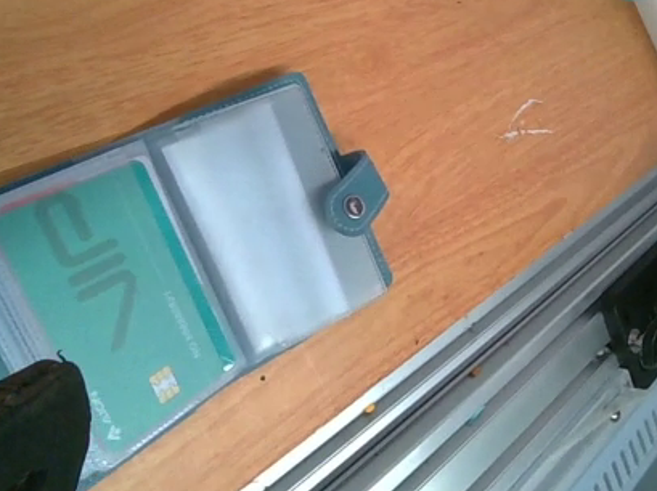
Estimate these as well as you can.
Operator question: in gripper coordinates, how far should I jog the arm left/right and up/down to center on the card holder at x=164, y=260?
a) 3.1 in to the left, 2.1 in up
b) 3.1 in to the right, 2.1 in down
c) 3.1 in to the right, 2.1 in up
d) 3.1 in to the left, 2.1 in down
d
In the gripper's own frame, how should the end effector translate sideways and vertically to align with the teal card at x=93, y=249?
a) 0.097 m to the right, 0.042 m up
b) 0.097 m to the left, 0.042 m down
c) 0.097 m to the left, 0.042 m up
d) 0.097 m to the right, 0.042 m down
b
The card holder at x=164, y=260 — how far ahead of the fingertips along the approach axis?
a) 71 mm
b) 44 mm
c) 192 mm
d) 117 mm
d
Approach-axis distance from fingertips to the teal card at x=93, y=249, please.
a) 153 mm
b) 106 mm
b
